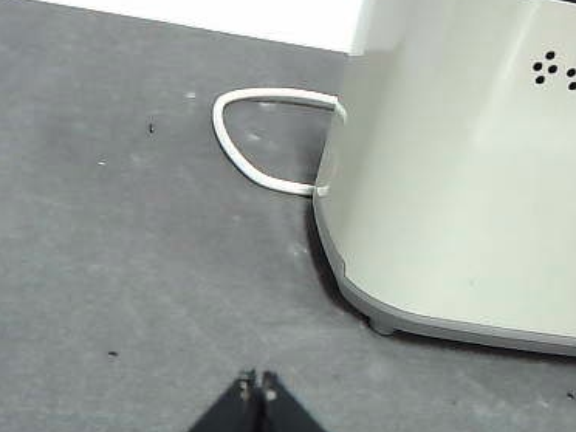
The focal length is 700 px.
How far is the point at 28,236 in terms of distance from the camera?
36.3 cm

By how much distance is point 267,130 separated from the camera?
55.8 cm

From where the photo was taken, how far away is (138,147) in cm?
48.4

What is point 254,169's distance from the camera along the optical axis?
0.485 meters

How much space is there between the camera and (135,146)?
19.11 inches

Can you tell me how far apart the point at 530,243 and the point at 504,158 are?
4.5 cm

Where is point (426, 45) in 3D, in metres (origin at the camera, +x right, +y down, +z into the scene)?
(0.056, -0.068, 0.291)

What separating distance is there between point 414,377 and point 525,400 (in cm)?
5.4

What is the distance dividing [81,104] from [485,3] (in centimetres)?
34.5

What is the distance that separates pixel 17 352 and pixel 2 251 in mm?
76

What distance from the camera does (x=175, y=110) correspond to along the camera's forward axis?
55.7 centimetres

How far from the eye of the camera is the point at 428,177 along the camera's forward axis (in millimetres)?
306

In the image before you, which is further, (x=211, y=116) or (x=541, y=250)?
(x=211, y=116)

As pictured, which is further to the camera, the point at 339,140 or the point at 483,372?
the point at 339,140

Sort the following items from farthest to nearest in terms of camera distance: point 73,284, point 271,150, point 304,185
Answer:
1. point 271,150
2. point 304,185
3. point 73,284

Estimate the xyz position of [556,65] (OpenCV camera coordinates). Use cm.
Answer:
(10.0, -5.6, 27.3)

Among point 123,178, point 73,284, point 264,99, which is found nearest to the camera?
point 73,284

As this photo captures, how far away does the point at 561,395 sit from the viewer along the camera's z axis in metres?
0.343

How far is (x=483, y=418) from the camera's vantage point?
0.316m

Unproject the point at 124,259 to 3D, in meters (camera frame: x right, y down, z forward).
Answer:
(-0.086, 0.023, 0.365)

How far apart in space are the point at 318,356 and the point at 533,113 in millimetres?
142

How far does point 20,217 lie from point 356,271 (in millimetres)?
184
